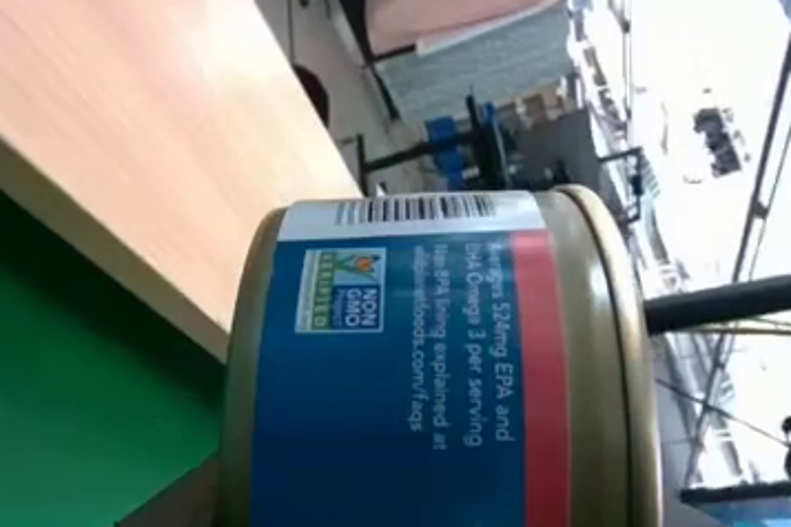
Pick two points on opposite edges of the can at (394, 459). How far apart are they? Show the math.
Real span ≈ 4.4 cm
Edge pixels: (222, 459), (656, 459)
Span in pixels = 656 − 222 = 434 px
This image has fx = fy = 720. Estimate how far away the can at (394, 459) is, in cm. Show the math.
Depth = focal length × real span ÷ span in pixels = 720 × 4.4 ÷ 434 = 7.3 cm
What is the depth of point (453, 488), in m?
0.07
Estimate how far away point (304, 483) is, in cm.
7.2
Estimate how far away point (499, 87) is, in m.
5.48
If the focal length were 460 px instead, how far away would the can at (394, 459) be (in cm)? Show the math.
Depth = focal length × real span ÷ span in pixels = 460 × 4.4 ÷ 434 = 4.7 cm
